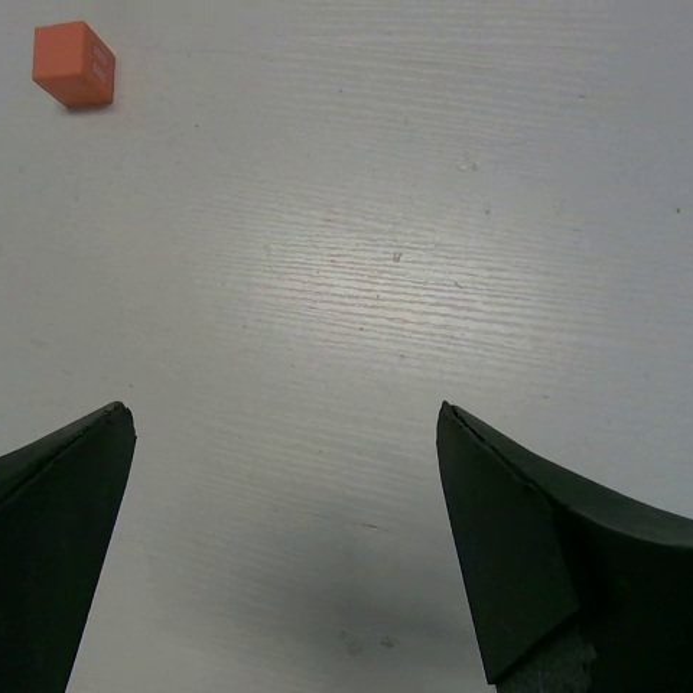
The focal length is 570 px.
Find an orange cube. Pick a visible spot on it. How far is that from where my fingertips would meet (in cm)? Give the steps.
Where the fingertips would meet: pixel (283, 418), depth ~ 14.9 cm
Orange cube: pixel (71, 64), depth ~ 28.6 cm
Forward = object depth - fingertip depth = 28.6 - 14.9 = 13.7 cm
Right of the fingertips ~ -11.5 cm
Down from the fingertips ~ -16.5 cm
Total distance = sqrt(forward**2 + right**2 + down**2) = sqrt(13.7**2 + (-11.5)**2 + (-16.5)**2) = 24.3 cm
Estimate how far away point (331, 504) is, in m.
0.269
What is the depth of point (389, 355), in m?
0.269
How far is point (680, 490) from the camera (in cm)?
23.9
